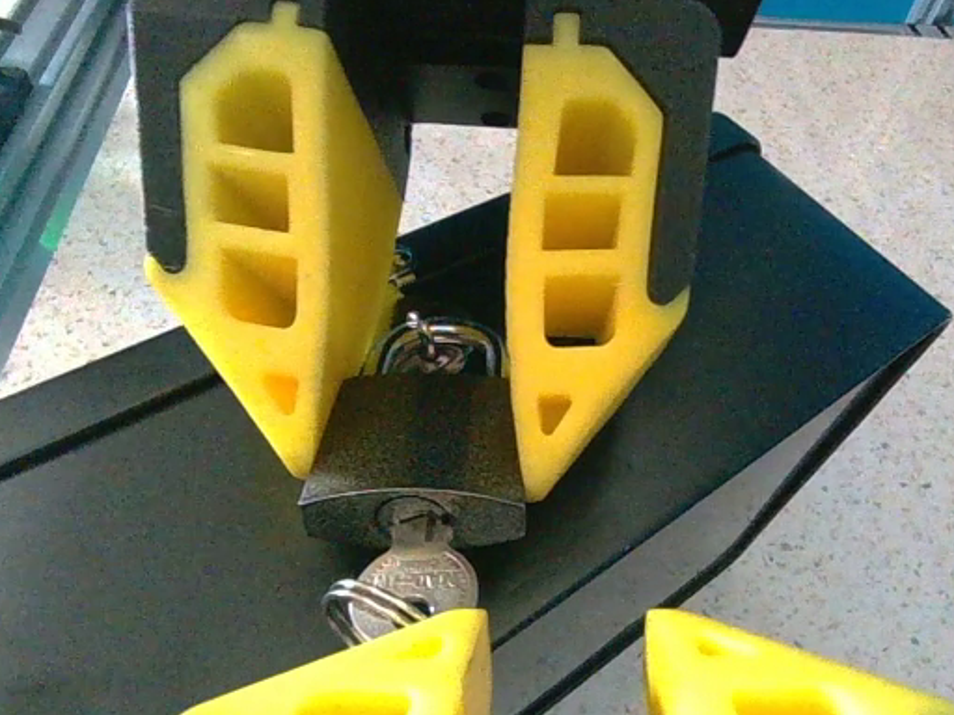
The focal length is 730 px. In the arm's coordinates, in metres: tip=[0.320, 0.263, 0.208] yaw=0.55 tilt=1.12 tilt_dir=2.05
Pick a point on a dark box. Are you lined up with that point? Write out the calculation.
Dark box: at (759, 295)
Spot straight below the gripper: below the image
Offset right in the image ~ 0.050 m
Offset up in the image ~ 0.090 m
Image right, in the arm's axes = (cos(yaw), sin(yaw)) = (cos(0.55), sin(0.55)) = (0.853, 0.523)
Image up, in the arm's axes = (-sin(yaw), cos(yaw)) = (-0.523, 0.853)
Move = offset right * image right + offset up * image up = 0.050 * (0.853, 0.523) + 0.090 * (-0.523, 0.853) = (-0.004, 0.103) m
Target = tip + move = (0.320, 0.263) + (-0.004, 0.103) = (0.316, 0.366) m
Length of the move = sqrt((-0.004)**2 + 0.103**2) = 0.103 m
Lined up (within 0.02 m)? 0.103 >= 0.02, so no
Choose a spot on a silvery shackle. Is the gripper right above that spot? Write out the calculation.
Silvery shackle: at (438, 337)
Spot straight below the gripper: below the image
Offset right in the image ~ -0.022 m
Offset up in the image ~ 0.060 m
Image right, in the arm's axes = (cos(yaw), sin(yaw)) = (cos(0.55), sin(0.55)) = (0.853, 0.523)
Image up, in the arm's axes = (-sin(yaw), cos(yaw)) = (-0.523, 0.853)
Move = offset right * image right + offset up * image up = -0.022 * (0.853, 0.523) + 0.060 * (-0.523, 0.853) = (-0.050, 0.040) m
Target = tip + move = (0.320, 0.263) + (-0.050, 0.040) = (0.270, 0.303) m
Length of the move = sqrt((-0.050)**2 + 0.040**2) = 0.064 m
Lined up (within 0.02 m)? 0.064 >= 0.02, so no
